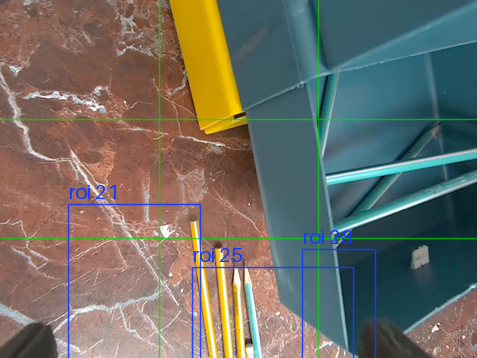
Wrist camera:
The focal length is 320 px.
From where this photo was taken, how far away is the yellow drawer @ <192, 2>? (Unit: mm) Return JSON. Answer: {"result_mm": 217}
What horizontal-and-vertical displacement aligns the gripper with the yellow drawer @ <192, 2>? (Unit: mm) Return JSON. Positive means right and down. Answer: {"right_mm": -9, "down_mm": -78}
